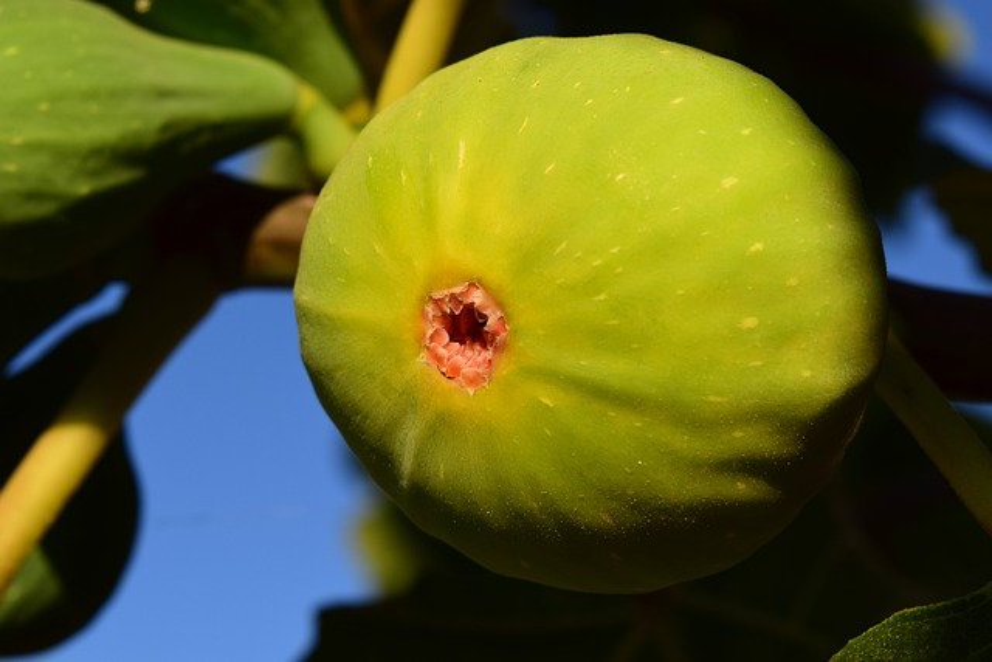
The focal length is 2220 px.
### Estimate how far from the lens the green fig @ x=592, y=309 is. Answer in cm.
Approx. 16 cm.

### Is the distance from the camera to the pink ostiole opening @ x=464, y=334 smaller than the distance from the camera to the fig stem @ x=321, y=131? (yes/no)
Yes.

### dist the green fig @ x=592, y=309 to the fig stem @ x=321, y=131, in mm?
Approx. 61 mm.

